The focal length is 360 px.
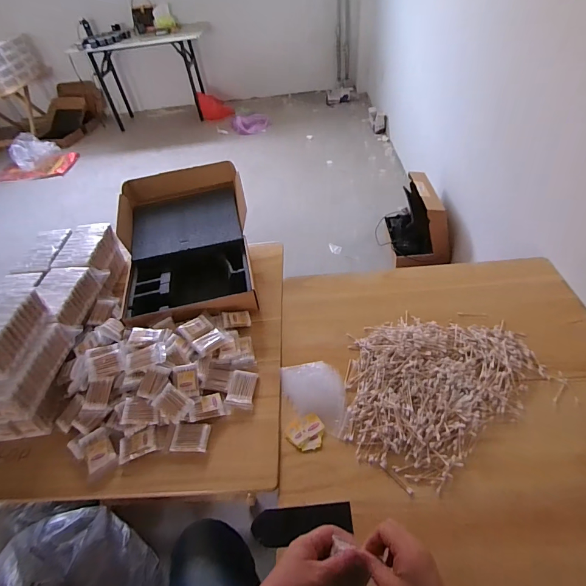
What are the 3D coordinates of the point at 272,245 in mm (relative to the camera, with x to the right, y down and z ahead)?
(-72, -165, 1237)

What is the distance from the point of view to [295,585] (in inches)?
16.66

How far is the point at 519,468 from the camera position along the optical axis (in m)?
0.69

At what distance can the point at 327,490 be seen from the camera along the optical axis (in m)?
0.69

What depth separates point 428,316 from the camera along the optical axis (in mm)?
1014

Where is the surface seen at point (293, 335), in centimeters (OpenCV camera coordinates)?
(0.1, 11.6, 96.5)

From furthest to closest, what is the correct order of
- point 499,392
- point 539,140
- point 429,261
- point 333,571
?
1. point 429,261
2. point 539,140
3. point 499,392
4. point 333,571

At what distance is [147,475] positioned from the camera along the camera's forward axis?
2.451 feet

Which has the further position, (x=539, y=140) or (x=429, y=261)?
(x=429, y=261)

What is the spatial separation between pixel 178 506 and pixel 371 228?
170.9 centimetres

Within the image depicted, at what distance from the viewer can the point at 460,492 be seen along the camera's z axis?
2.237 feet

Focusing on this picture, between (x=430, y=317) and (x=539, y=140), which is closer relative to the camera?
(x=430, y=317)

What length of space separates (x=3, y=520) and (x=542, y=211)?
81.55 inches

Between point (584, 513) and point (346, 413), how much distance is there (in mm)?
445

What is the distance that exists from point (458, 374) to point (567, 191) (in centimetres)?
74.7

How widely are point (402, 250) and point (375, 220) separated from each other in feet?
1.23

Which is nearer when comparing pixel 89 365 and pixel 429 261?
pixel 89 365

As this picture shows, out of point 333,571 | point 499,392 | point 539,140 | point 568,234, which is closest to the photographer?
point 333,571

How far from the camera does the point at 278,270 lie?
116.1cm

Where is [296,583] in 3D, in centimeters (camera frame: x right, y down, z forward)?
(0.5, 34.5, 42.4)

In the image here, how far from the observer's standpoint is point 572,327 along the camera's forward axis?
0.92m

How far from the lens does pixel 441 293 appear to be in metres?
1.08

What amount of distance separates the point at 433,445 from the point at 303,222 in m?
1.73
